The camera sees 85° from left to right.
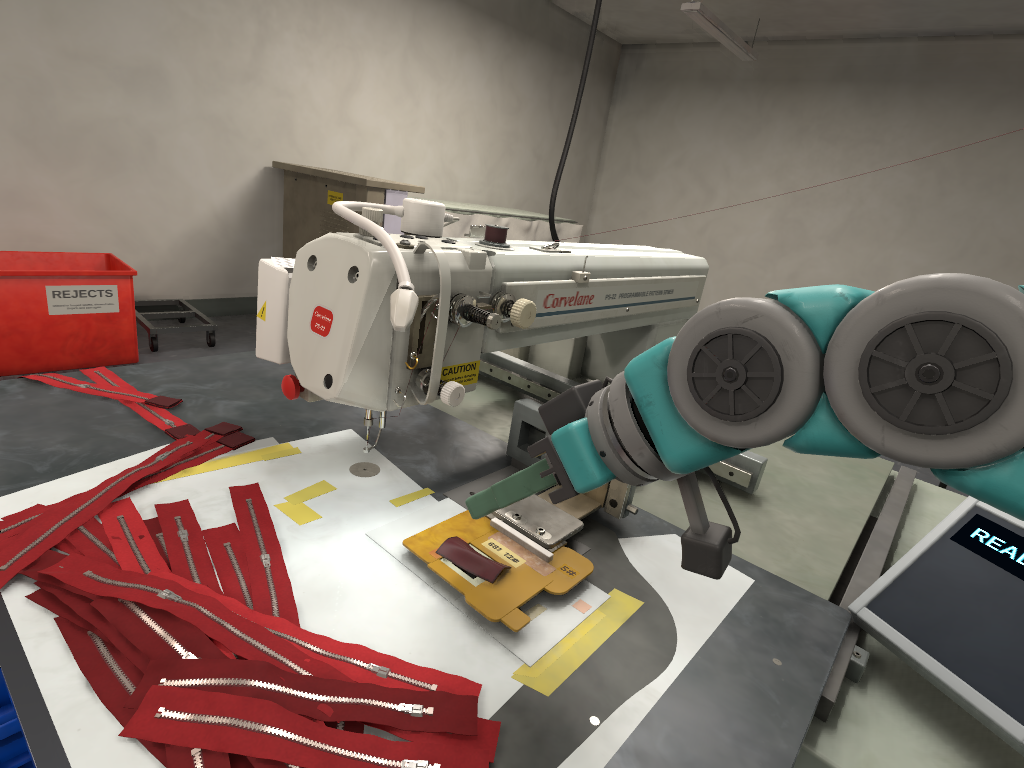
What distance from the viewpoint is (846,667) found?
434 millimetres

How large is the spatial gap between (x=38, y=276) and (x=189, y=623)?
2788 mm

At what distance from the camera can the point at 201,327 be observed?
9.907ft

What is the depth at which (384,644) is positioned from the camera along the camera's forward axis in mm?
380

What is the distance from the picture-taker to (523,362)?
2.908 ft

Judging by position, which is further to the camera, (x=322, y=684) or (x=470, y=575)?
(x=470, y=575)

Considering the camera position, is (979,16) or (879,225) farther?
(879,225)

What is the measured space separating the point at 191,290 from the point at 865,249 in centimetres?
532.3

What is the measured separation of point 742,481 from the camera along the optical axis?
66.7 centimetres

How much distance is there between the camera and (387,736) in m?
0.319

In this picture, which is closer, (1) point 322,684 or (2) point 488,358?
(1) point 322,684

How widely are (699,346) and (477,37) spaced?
5124mm

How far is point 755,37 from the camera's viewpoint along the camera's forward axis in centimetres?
505.5

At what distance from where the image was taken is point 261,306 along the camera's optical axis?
1.905 feet

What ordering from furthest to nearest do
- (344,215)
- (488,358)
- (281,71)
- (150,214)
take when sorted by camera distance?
(281,71)
(150,214)
(488,358)
(344,215)

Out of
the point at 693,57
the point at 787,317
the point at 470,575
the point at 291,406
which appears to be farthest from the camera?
the point at 693,57

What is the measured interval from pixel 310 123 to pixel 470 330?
382.6cm

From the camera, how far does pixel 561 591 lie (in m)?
0.438

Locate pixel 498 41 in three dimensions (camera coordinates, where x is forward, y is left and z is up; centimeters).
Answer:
(470.5, 11.4, 289.8)

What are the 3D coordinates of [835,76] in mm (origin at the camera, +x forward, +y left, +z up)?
(4797, -2791, 2653)

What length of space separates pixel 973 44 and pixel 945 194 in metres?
1.081

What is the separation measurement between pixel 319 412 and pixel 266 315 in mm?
173

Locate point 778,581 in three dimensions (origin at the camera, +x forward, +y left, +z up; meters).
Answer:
(0.518, -0.249, -0.184)
